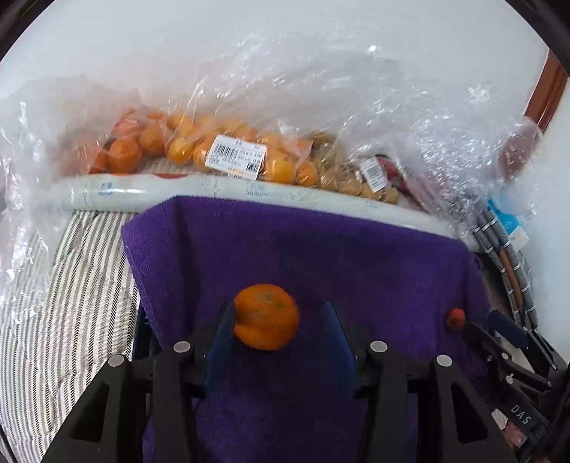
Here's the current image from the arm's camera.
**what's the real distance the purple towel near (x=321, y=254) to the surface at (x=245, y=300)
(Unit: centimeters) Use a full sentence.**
The estimated distance from the surface at (x=245, y=300) to the purple towel near (x=321, y=254) is 8.5 cm.

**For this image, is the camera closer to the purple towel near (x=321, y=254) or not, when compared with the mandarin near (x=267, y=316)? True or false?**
False.

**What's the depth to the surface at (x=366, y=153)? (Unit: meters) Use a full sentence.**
The surface at (x=366, y=153) is at a depth of 0.240 m.

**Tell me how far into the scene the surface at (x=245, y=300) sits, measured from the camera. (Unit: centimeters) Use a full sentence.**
The surface at (x=245, y=300) appears at a camera distance of 12.5 cm.

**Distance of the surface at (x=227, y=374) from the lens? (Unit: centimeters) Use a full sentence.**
The range from the camera to the surface at (x=227, y=374) is 12.0 cm.

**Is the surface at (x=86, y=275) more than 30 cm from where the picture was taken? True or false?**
False.

